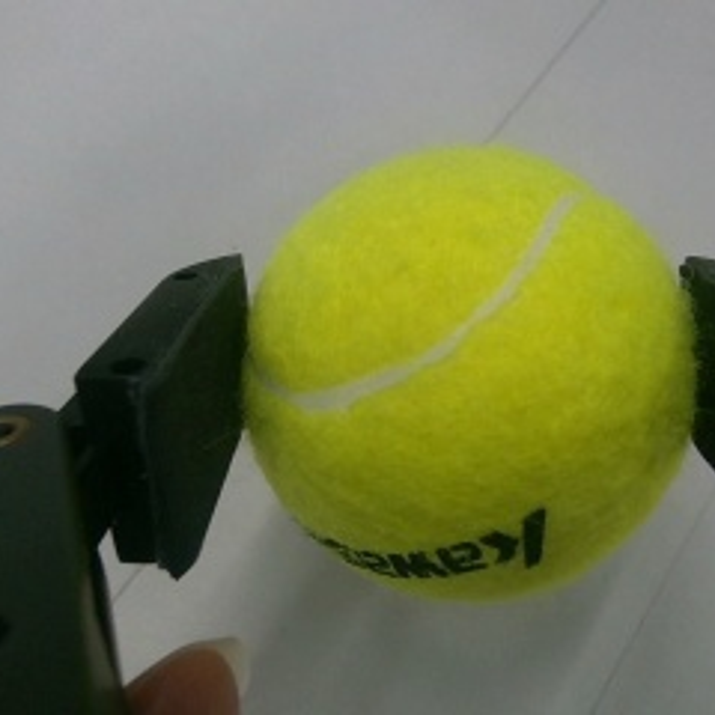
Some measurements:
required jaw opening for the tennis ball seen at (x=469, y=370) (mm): 67
